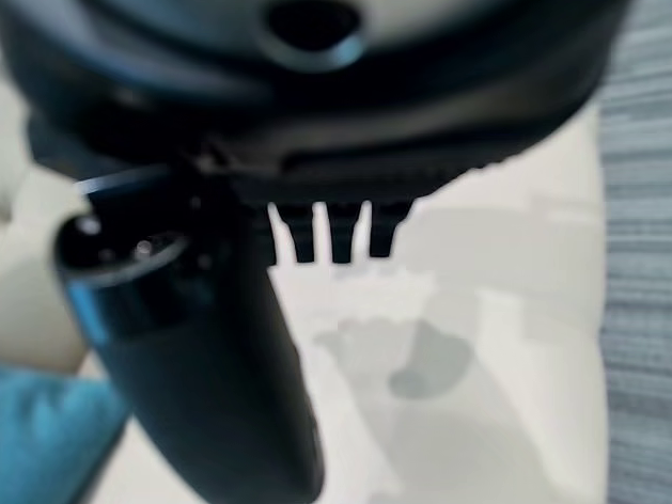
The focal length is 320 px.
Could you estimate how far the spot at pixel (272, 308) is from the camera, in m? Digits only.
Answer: 0.075
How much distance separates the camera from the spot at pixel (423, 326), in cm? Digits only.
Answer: 24.7
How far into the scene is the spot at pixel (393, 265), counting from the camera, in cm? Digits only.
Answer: 28.1
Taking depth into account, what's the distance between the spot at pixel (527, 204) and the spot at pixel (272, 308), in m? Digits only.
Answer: 0.255
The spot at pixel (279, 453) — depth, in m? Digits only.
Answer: 0.081
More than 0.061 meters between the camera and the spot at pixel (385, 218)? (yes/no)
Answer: Yes
